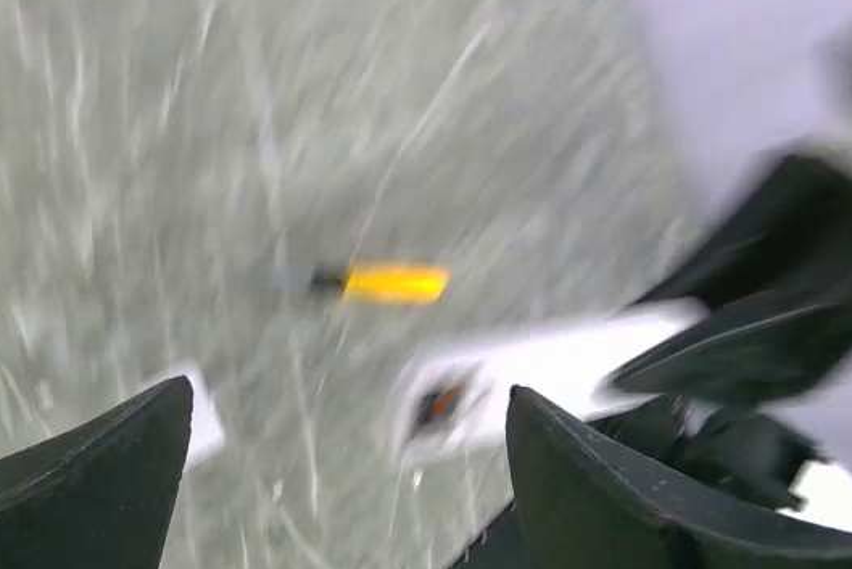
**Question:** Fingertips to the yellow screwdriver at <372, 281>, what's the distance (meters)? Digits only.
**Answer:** 0.257

